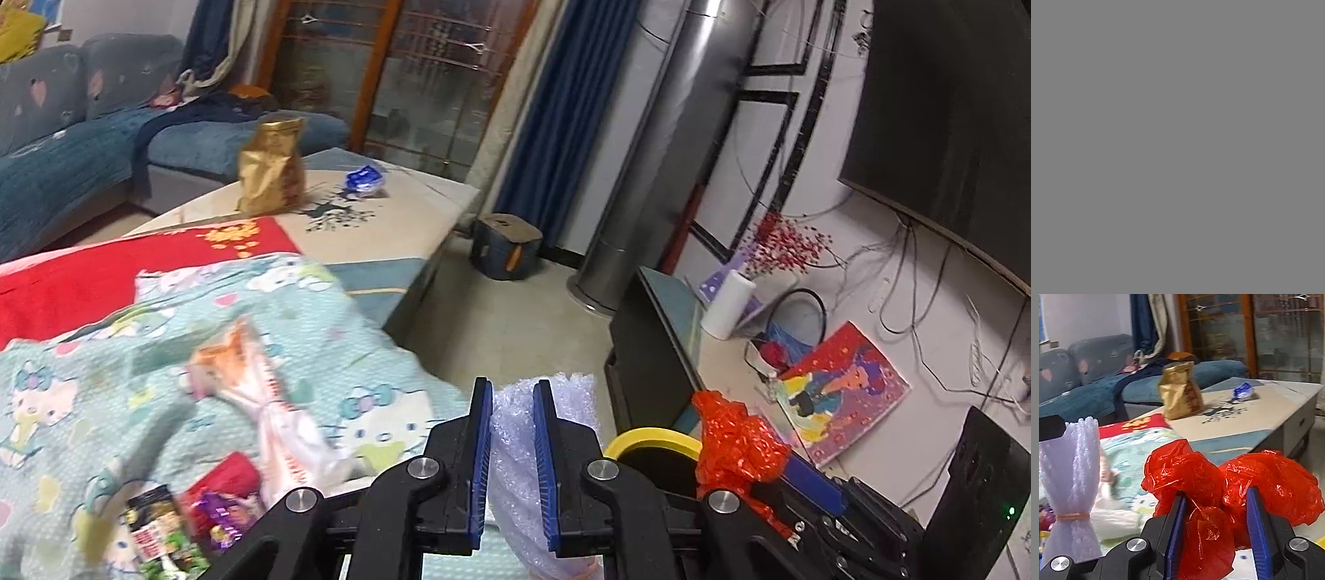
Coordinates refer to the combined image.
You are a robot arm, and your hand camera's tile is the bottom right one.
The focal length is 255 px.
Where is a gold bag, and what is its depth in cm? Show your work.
Location: (1179, 392)
Edge pixels: (1160, 395), (1198, 386)
Size in pixels = sqrt((1198 - 1160)^2 + (395 - 386)^2) = 39 px
Physical size ≈ 18.9 cm
Depth = focal length * physical size / size in pixels = 255 * 18.9 / 39 = 123.6 cm
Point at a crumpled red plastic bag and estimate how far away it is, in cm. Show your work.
Location: (1272, 483)
Edge pixels: (1172, 441), (1241, 549)
Size in pixels = sqrt((1241 - 1172)^2 + (549 - 441)^2) = 128 px
Physical size ≈ 6.9 cm
Depth = focal length * physical size / size in pixels = 255 * 6.9 / 128 = 13.7 cm
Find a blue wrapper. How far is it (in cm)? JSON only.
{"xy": [1243, 390], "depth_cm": 133.8}
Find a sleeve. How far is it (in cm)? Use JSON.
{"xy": [1072, 472], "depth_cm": 17.7}
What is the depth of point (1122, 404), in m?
2.188
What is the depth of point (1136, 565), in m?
0.070
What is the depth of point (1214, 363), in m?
2.249
